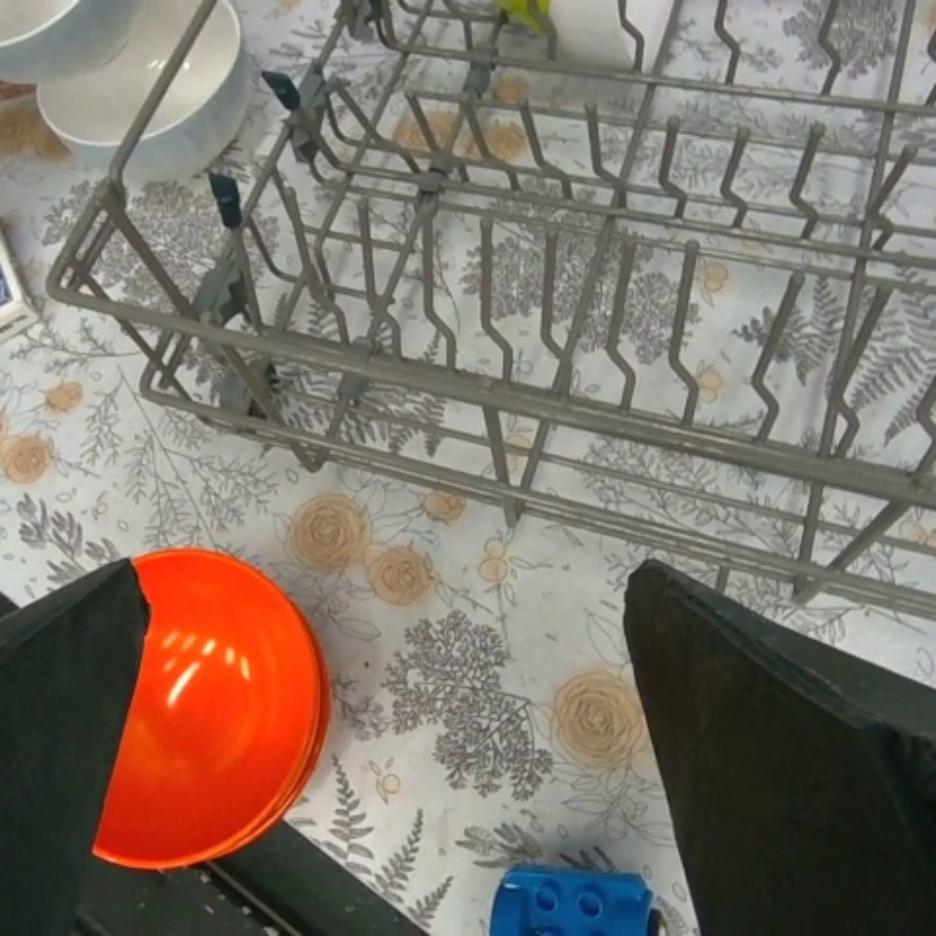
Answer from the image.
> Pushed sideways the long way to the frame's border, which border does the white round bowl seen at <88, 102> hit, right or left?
Right
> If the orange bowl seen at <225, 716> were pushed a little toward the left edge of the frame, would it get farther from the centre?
Yes
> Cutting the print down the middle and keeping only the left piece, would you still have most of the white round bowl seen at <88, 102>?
Yes
